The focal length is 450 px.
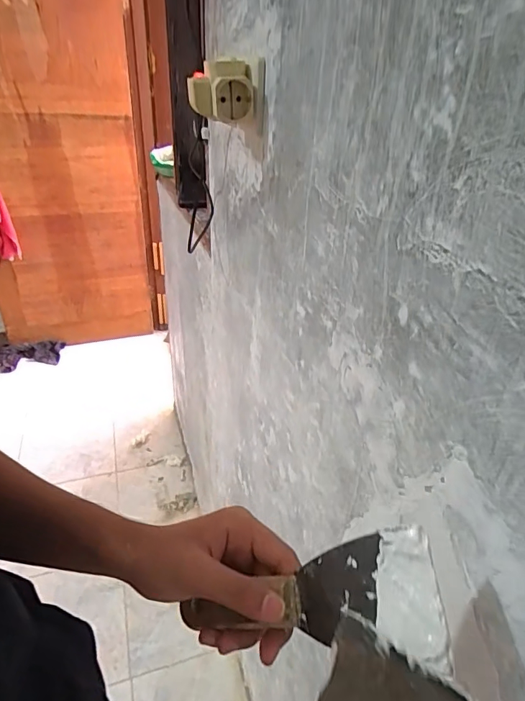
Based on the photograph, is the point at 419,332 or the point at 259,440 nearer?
the point at 419,332

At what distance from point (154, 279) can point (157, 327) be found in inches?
11.74

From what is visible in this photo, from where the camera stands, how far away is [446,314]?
0.899 ft

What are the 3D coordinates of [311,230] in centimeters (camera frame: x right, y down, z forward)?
(4.8, -11.9, 44.7)

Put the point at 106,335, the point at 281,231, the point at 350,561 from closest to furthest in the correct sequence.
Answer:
the point at 350,561 → the point at 281,231 → the point at 106,335

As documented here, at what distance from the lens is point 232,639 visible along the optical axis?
310mm

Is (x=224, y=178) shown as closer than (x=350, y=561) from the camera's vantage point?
No

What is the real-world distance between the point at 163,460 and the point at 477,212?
1875mm

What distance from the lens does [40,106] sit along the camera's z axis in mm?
2065

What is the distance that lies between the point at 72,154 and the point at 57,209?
0.296 metres

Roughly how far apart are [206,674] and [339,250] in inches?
52.60

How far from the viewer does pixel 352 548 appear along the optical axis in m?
0.282

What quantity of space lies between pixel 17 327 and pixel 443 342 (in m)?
2.659

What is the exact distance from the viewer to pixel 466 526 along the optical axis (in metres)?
0.284

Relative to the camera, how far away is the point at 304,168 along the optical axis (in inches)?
17.17

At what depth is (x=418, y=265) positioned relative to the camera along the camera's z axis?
0.294 meters

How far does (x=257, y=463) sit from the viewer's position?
0.776 meters

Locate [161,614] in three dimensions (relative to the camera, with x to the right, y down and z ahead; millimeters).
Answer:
(-309, 807, 1377)

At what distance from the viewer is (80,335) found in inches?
102.94

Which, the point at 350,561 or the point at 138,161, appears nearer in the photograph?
the point at 350,561

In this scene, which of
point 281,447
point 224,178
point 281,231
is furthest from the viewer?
point 224,178

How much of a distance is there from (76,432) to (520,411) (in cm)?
245.0

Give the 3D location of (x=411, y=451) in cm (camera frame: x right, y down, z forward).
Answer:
(10.9, 7.4, 33.1)
